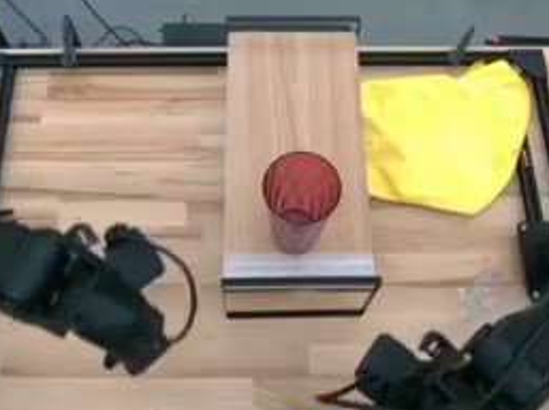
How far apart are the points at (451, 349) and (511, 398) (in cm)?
19.1
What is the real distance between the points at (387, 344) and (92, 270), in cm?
32.6
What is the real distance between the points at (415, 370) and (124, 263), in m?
0.328
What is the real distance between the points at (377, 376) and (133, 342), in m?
0.268
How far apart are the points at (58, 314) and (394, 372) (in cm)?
34.9
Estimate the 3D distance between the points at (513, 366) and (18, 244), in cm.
44.5
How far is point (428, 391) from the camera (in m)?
0.687
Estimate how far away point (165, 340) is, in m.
0.733
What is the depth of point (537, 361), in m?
0.590
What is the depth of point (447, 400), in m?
0.625
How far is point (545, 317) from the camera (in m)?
0.605
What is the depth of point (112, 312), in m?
0.614
